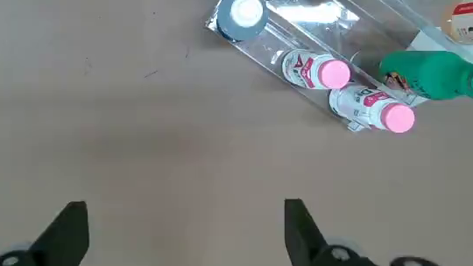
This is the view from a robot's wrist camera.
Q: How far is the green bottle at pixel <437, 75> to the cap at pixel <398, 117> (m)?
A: 0.072 m
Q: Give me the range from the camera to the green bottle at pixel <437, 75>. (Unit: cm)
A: 42.1 cm
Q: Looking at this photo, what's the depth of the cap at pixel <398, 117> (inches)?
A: 17.9 in
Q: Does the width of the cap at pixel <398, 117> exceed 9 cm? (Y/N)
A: N
